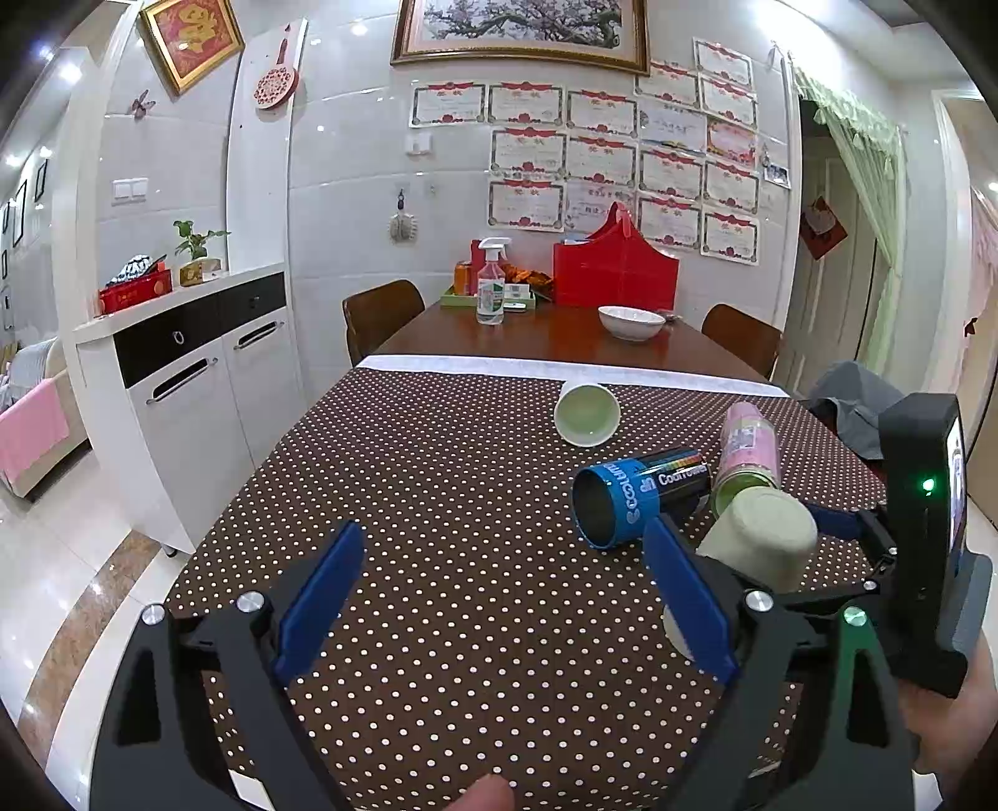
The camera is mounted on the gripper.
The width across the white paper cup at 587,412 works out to 3.0 inches.
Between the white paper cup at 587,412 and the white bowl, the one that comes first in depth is the white paper cup.
